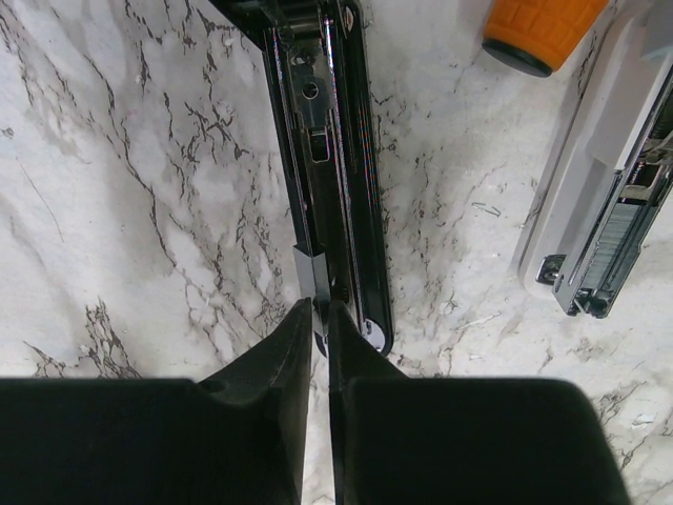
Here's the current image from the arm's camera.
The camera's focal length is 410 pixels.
Question: How far do I shift left or right to line up with the stapler at 608,188? No need to be exact.
Answer: Right by 91 millimetres

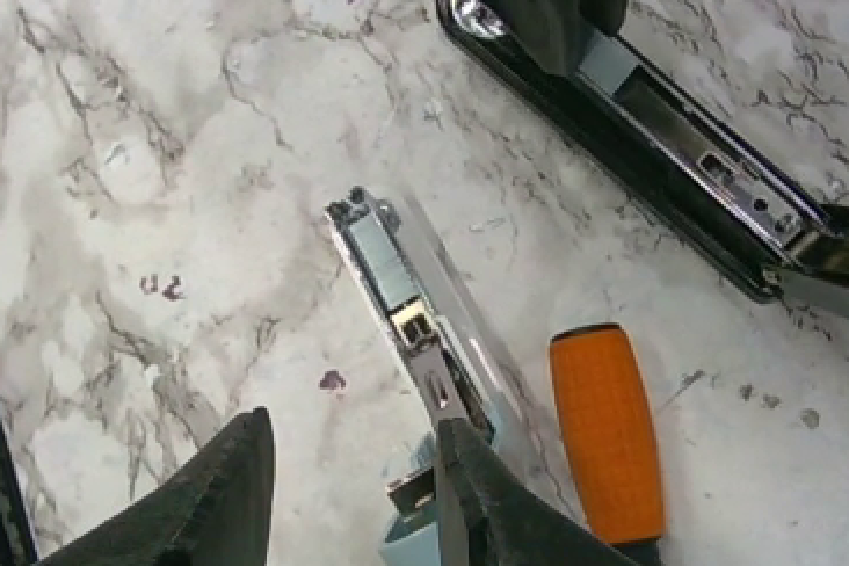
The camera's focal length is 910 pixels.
Question: How far do I shift left or right to line up with the orange-handled screwdriver? No need to be exact.
Answer: Right by 70 millimetres

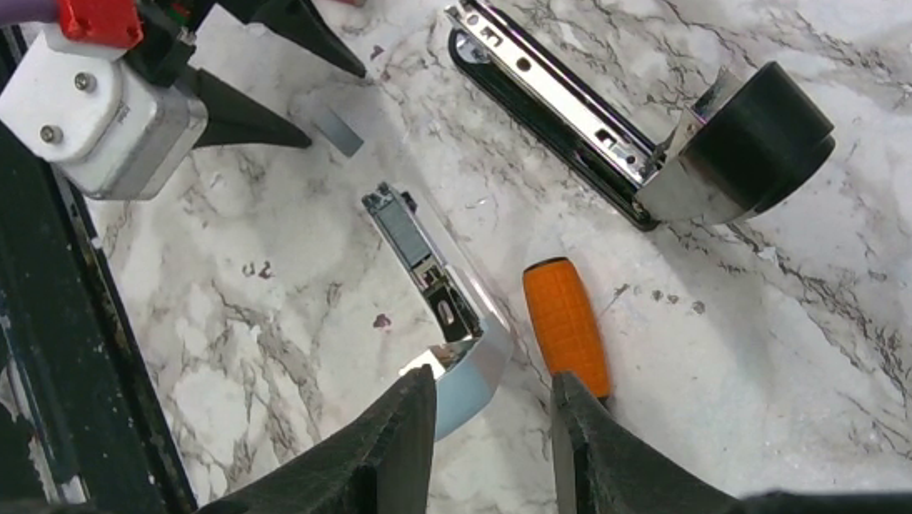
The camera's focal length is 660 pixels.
Question: How far do I shift left or right to line up with the orange screwdriver handle? No need to be exact.
Answer: Right by 26 millimetres

